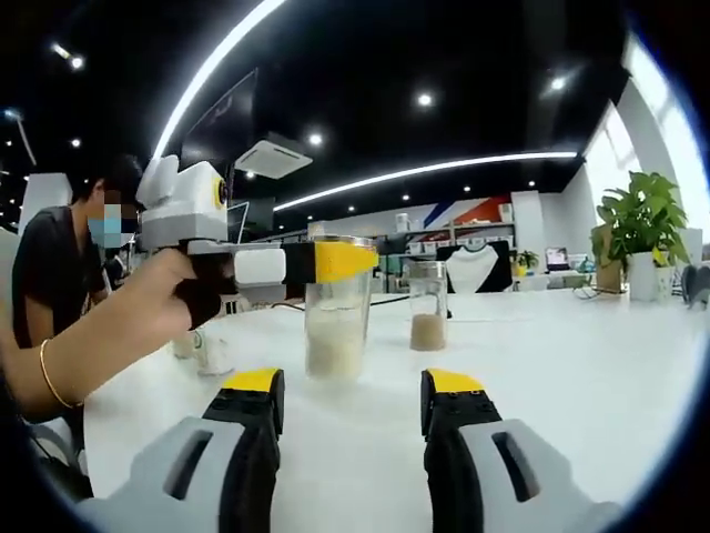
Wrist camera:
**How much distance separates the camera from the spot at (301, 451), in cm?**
11.1cm.

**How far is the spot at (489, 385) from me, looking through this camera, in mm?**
173mm.

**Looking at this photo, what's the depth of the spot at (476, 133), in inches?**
112.4in.

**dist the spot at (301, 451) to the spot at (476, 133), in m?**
4.030m.

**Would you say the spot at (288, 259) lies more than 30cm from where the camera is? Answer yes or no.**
No.

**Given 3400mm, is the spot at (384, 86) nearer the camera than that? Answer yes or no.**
Yes.

